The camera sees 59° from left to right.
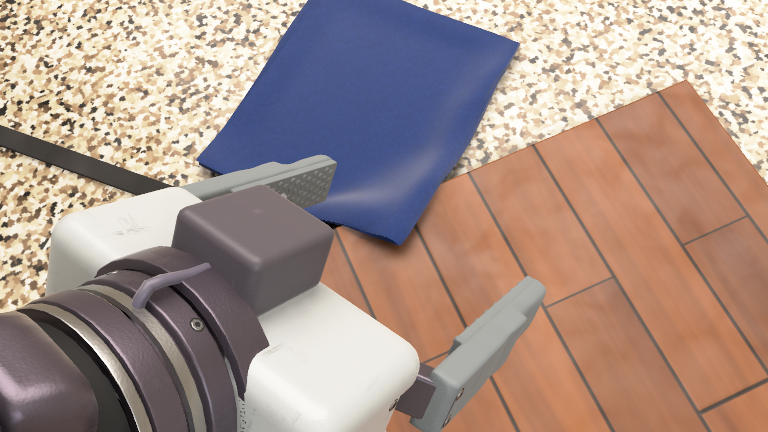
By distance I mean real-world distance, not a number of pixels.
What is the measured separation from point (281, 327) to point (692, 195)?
0.356m

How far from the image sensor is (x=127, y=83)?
534 mm

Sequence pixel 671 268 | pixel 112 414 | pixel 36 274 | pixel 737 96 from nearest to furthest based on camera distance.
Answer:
1. pixel 112 414
2. pixel 671 268
3. pixel 36 274
4. pixel 737 96

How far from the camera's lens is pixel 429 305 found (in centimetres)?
43.5

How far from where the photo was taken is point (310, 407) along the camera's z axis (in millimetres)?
168

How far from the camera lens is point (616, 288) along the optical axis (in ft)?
1.417

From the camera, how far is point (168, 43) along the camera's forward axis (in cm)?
54.8

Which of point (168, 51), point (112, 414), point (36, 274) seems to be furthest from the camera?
point (168, 51)

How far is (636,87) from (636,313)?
18.1cm

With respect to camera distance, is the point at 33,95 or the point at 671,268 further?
the point at 33,95

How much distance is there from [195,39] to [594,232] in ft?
1.123

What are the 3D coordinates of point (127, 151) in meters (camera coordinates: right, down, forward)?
(-0.191, -0.048, 0.509)

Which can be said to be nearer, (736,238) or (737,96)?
(736,238)

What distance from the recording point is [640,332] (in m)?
0.420

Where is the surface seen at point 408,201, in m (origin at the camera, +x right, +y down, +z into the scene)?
(0.016, -0.010, 0.453)

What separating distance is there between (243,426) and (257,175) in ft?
0.444

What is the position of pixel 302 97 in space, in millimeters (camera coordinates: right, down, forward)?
(-62, -90, 516)

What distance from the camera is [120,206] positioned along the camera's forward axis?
0.216 metres

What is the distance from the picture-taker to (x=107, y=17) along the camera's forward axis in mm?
562

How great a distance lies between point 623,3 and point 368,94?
0.715 ft

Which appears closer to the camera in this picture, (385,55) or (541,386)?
(541,386)

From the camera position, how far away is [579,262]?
44.0 cm

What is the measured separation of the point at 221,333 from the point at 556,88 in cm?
40.1
